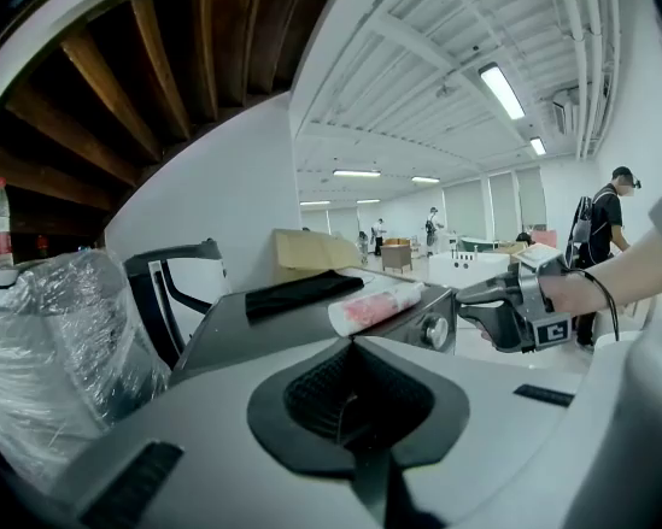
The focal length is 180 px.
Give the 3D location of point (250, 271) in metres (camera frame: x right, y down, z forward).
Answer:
(-0.693, 0.067, 1.508)

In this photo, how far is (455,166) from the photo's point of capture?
12.679 ft

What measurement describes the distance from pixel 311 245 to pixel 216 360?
0.944 meters

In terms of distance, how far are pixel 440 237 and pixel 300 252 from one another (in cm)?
554.9

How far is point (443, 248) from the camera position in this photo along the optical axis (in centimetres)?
522.6

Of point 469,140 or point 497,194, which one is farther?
point 497,194

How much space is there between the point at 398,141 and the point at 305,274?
3.116 meters

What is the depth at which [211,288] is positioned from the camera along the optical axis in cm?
97.6

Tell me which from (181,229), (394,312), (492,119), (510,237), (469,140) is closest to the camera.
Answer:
(394,312)

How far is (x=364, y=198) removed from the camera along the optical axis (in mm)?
5310

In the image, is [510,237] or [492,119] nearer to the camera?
[492,119]

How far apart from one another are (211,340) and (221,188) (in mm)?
1400

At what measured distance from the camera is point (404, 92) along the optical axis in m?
1.493

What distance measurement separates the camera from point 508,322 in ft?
0.633

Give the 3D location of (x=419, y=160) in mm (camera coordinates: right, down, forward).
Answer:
(2049, -2440, 3583)

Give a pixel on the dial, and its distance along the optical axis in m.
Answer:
[437,333], 0.334 m

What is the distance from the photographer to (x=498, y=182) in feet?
12.105

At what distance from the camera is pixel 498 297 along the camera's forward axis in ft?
0.665
